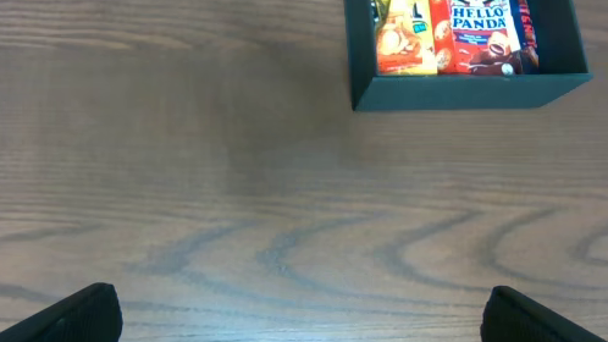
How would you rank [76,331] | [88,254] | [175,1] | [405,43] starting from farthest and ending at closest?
[175,1] → [405,43] → [88,254] → [76,331]

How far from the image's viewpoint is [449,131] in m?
0.41

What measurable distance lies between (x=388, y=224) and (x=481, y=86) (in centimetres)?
15.1

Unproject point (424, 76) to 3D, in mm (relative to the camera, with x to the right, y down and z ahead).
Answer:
(101, -79, 332)

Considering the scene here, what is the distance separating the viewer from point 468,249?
0.38 meters

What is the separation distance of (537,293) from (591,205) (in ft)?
0.36

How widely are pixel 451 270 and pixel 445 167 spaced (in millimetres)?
100

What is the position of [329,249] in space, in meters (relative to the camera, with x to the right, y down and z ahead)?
(0.023, 0.074, 0.374)

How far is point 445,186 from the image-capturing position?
39.6 cm

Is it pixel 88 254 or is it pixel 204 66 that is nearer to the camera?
pixel 88 254

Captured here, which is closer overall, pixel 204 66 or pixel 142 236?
pixel 142 236

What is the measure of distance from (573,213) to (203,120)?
38.2 centimetres

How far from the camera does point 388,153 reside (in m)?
0.40

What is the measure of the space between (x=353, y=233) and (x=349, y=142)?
3.56 inches

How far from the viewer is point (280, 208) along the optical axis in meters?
0.38

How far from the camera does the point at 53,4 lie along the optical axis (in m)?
0.40

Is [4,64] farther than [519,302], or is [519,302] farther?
[4,64]

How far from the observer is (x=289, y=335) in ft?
1.16

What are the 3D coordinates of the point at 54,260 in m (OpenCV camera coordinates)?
(-0.225, 0.081, 0.351)

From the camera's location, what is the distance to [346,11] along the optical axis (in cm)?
42.5

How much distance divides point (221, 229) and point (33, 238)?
0.557ft

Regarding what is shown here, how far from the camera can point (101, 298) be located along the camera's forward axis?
88mm

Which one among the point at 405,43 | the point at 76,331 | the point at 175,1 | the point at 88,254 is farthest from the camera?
the point at 175,1
